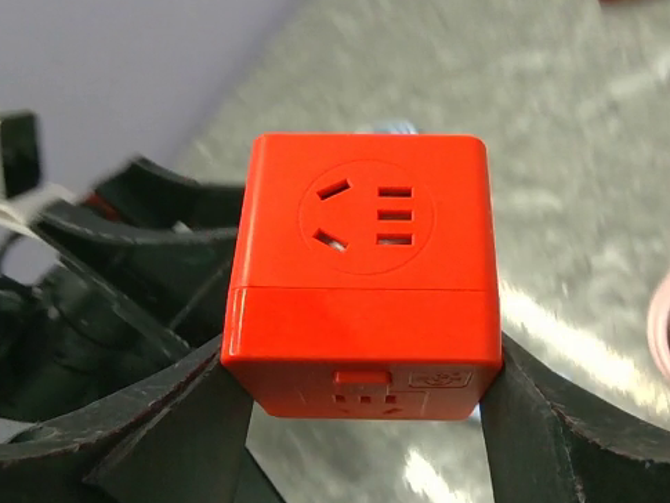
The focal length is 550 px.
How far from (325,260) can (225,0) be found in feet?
2.253

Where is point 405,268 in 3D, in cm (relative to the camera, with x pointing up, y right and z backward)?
(-0.4, 1.5, -11.7)

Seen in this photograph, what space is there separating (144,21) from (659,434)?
0.719 meters

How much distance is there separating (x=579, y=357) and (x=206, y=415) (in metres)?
0.298

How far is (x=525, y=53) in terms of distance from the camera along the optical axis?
18.77 inches

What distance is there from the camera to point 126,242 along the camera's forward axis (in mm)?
253

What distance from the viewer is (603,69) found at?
425 millimetres

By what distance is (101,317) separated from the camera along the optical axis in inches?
11.93

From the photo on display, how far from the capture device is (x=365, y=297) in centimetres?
11.4

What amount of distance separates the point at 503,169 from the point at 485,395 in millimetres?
339

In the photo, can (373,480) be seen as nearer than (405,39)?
Yes

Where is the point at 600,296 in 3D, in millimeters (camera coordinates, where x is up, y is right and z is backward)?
(-30, 178, -350)

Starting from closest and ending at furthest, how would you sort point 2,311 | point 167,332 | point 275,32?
point 167,332, point 2,311, point 275,32

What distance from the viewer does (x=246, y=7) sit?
0.732m

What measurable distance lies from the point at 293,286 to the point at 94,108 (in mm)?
653

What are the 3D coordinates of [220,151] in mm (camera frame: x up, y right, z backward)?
(120, -137, -676)

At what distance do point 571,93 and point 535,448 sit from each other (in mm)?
416

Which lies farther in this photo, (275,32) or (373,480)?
(275,32)

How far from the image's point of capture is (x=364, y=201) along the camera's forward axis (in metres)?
0.125

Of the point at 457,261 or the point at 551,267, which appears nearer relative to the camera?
the point at 457,261

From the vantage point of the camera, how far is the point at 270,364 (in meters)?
0.112

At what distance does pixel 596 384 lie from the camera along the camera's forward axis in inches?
12.92

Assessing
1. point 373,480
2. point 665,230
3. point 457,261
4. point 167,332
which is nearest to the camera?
point 457,261
